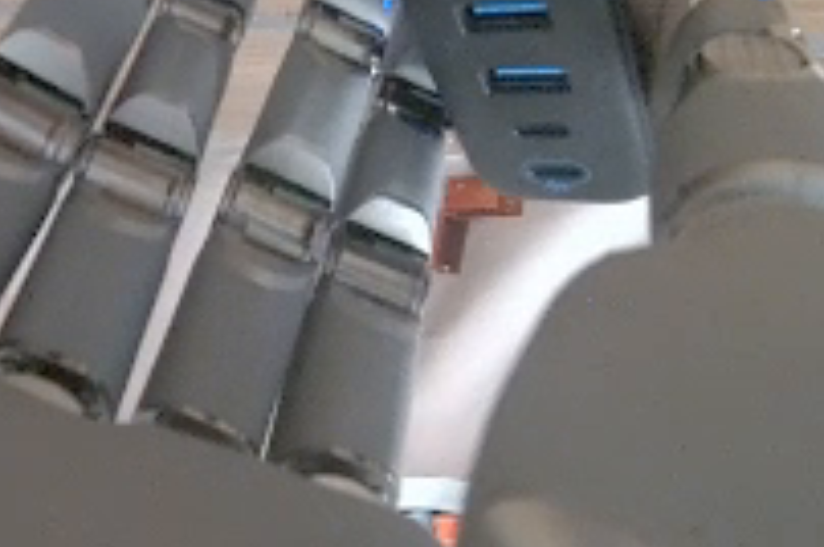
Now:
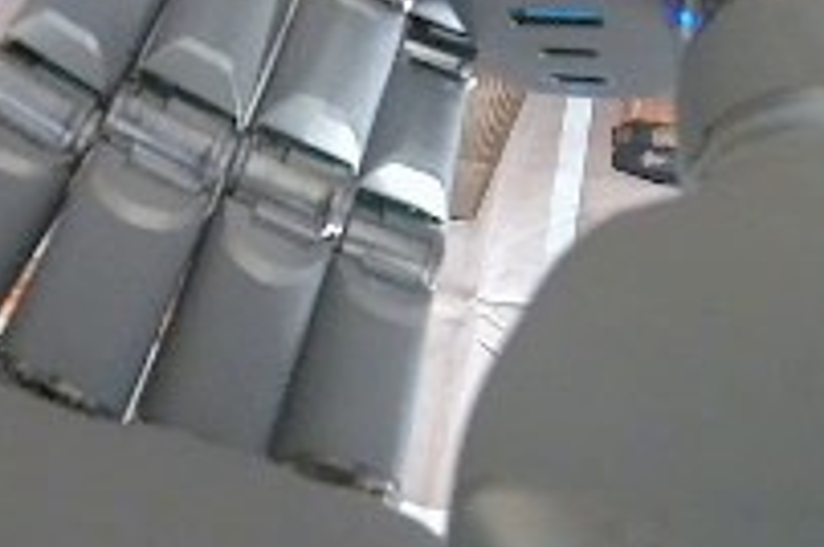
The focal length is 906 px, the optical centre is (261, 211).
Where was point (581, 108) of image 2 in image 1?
out of view
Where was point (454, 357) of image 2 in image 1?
out of view
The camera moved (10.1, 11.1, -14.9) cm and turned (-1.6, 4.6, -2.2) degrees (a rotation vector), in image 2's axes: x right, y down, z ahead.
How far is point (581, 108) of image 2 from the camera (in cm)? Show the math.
Match in image 1: out of view, so can't triangulate
Estimated depth ≈ 65.9 cm
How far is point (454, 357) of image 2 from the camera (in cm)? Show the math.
Match in image 1: out of view, so can't triangulate
Estimated depth ≈ 66.4 cm
